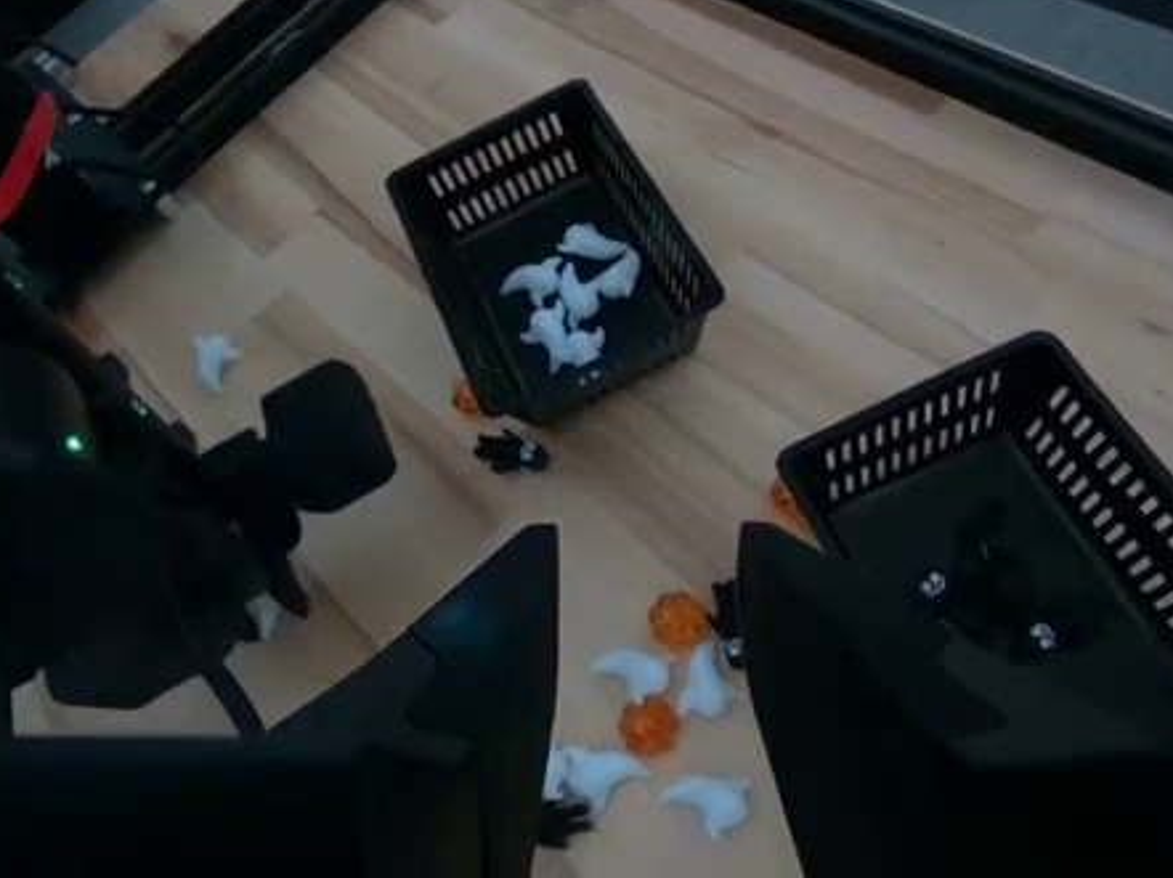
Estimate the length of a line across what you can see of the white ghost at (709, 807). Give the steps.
Actual size ≈ 3.4 cm
Opposite edges: (658, 801), (748, 812)
Size in pixels = √((748 - 658)² + (812 - 801)²) = 91 px
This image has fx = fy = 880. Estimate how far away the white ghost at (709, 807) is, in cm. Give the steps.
Distance = focal length × actual size / size in pixels = 880 × 3.4 / 91 = 32.9 cm
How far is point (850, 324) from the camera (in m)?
0.399
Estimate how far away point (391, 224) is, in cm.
49.6
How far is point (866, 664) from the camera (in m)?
0.071
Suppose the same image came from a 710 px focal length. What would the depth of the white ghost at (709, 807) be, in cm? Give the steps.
Distance = focal length × actual size / size in pixels = 710 × 3.4 / 91 = 26.5 cm
